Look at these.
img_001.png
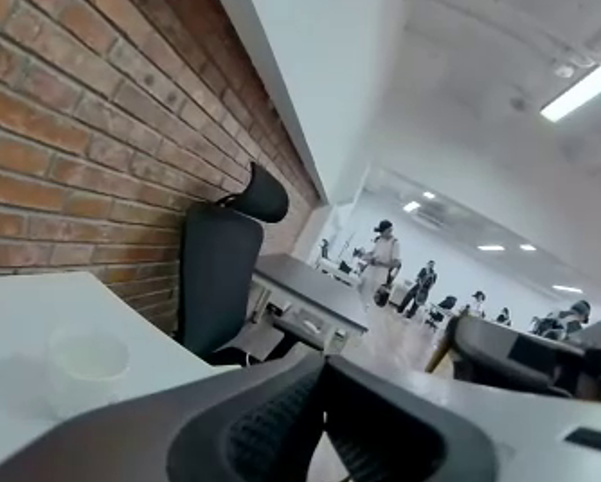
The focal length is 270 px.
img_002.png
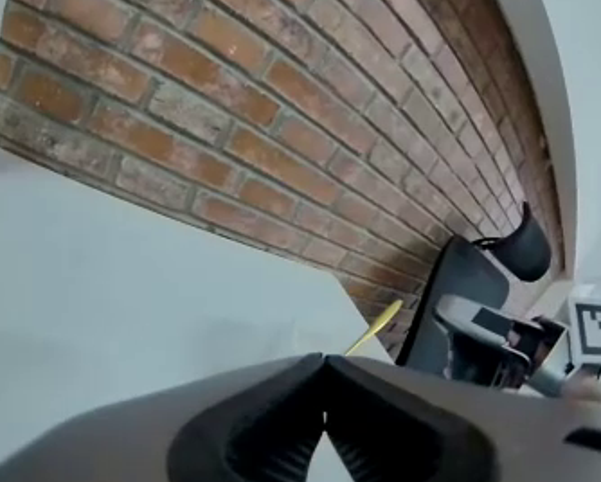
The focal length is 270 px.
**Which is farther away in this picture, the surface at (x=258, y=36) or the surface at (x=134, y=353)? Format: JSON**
{"result": "surface at (x=258, y=36)"}

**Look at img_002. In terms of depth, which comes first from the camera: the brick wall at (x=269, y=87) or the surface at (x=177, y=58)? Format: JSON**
{"result": "surface at (x=177, y=58)"}

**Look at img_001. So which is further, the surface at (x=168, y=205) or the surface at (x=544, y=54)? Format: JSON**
{"result": "surface at (x=544, y=54)"}

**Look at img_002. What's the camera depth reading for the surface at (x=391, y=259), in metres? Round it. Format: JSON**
{"result_m": 0.7}

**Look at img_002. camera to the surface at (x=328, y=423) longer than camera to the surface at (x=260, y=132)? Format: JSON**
{"result": false}

